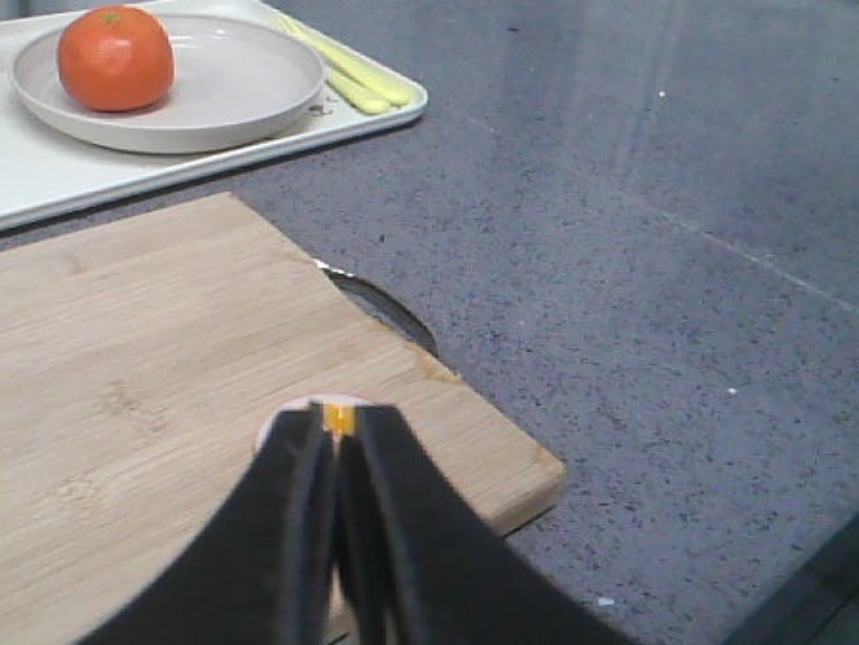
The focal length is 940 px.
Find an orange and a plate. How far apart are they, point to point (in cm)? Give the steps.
Orange: at (115, 54), depth ≈ 56.0 cm
Plate: at (247, 77), depth ≈ 66.5 cm
Offset across the image ≈ 6.9 cm
Depth offset = 66.5 - 56.0 = 10.5 cm
Total distance = √(offset across the image² + depth offset²) = √(6.9² + 10.5²) = 12.6 cm
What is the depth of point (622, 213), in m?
0.54
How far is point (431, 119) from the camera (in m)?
0.64
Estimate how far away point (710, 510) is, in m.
0.35
